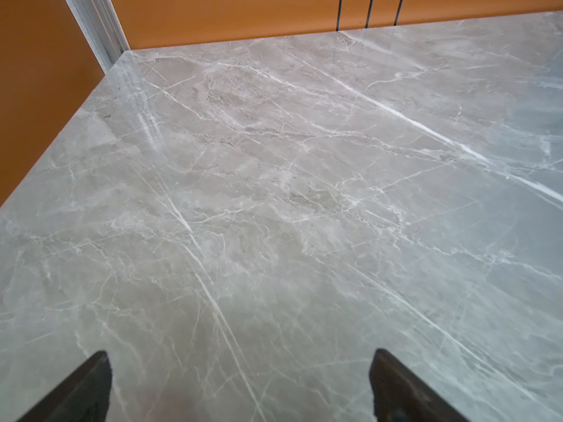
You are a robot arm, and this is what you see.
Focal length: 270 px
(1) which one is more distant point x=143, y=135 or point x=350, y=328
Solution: Point x=143, y=135
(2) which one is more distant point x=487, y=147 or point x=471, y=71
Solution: Point x=471, y=71
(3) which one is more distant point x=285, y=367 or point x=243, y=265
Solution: Point x=243, y=265
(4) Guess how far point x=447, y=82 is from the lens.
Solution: About 0.272 metres
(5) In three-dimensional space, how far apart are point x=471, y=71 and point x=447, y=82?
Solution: About 0.028 metres
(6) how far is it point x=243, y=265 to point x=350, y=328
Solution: About 0.068 metres
